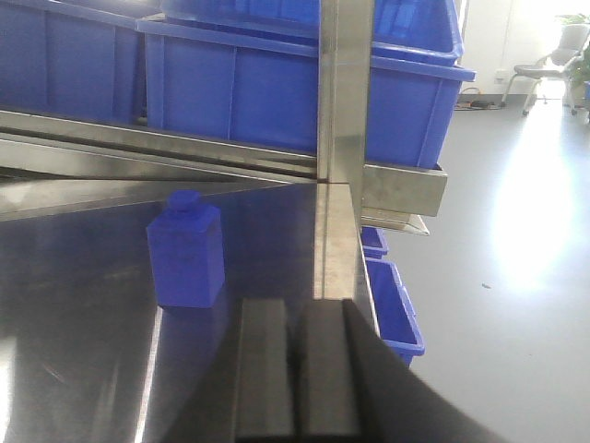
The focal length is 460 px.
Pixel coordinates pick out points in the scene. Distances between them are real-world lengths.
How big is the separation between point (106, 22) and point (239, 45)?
0.688 feet

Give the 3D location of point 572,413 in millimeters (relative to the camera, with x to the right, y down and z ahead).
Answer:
(741, 555, 1226)

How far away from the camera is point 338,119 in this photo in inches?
23.06

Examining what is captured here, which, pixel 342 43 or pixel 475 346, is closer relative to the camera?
pixel 342 43

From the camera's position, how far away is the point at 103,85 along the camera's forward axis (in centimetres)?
70.4

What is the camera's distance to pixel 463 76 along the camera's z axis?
0.624 metres

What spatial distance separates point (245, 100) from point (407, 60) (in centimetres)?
23.1

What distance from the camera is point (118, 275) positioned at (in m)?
0.402

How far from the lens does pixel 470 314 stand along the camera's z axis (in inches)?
63.33

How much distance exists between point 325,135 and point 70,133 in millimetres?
367

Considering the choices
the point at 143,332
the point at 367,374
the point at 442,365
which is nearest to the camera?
the point at 367,374

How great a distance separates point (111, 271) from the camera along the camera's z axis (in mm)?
408

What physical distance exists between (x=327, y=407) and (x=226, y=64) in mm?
612

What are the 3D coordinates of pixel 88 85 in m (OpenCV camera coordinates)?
(-0.319, -0.186, 0.703)

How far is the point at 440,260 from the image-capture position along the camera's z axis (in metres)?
1.928

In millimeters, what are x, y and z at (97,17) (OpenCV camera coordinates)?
(-288, -273, 661)

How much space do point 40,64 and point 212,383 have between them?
74.4 centimetres

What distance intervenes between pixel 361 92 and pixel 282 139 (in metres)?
0.153

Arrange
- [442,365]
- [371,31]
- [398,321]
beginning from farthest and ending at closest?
1. [442,365]
2. [398,321]
3. [371,31]

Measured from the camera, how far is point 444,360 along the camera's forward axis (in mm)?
1396

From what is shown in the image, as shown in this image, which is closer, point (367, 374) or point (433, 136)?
point (367, 374)

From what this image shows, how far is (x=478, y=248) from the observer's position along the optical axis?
201.4cm

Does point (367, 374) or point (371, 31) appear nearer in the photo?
point (367, 374)
